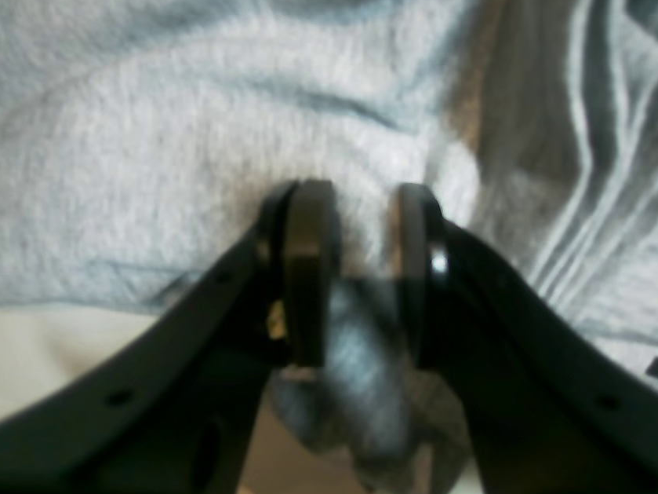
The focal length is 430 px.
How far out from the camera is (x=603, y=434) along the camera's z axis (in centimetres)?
4.8

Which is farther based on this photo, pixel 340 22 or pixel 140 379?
pixel 340 22

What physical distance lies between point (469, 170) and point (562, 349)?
0.055 m

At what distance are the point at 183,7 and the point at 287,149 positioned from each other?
48 millimetres

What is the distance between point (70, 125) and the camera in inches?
4.91

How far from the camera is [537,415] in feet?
0.196

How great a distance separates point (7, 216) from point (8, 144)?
0.022 meters

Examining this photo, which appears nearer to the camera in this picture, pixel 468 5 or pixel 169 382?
pixel 169 382

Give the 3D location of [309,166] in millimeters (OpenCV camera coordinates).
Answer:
(-5, -20, 108)

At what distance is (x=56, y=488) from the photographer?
0.140 ft

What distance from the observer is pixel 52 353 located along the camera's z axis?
0.175 meters

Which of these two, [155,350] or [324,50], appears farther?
[324,50]

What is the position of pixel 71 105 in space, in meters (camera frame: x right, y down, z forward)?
(-0.071, -0.039, 0.125)

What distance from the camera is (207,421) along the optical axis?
69 mm

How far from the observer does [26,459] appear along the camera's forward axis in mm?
48

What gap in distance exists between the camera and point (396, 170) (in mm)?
107

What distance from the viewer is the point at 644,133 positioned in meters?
0.084

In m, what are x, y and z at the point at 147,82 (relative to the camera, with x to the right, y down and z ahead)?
(-0.049, -0.045, 0.122)

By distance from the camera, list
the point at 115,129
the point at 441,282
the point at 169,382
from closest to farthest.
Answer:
the point at 169,382
the point at 441,282
the point at 115,129

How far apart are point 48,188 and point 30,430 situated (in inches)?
3.60

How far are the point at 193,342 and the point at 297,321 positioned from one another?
2.5 cm

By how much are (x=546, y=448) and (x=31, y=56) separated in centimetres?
15.9

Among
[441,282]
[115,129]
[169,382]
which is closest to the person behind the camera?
[169,382]
